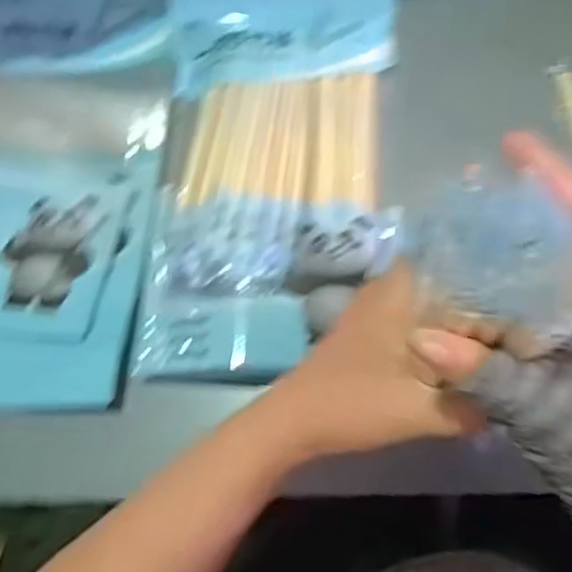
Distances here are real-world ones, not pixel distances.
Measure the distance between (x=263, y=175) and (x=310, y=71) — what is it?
0.325ft

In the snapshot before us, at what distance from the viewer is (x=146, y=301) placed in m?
0.472

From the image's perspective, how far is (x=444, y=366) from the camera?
24.1 centimetres

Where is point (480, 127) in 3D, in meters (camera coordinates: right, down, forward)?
(0.177, -0.143, 0.547)

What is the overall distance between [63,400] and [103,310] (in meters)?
0.064

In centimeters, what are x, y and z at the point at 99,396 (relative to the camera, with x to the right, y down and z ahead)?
(-12.5, 7.0, 48.0)

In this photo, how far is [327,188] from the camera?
1.527 feet

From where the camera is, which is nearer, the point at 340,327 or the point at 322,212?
the point at 340,327

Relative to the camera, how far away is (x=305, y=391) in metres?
0.333

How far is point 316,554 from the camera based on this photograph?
575 millimetres

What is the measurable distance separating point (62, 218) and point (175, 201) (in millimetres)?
93

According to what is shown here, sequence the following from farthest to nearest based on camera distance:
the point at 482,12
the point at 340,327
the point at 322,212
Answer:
the point at 482,12 > the point at 322,212 > the point at 340,327

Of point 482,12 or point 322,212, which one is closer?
point 322,212

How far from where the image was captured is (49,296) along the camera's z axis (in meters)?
0.498

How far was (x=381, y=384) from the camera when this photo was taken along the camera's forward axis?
315 mm

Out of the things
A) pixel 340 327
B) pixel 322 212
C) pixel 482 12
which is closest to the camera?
pixel 340 327

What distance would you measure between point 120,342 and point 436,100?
32.7 centimetres

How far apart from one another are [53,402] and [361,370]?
258 millimetres

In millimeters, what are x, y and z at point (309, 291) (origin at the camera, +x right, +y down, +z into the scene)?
(19, 0, 444)

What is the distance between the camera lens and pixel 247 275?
0.449 meters

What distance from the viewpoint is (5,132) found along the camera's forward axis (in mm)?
557

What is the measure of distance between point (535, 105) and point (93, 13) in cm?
40.1
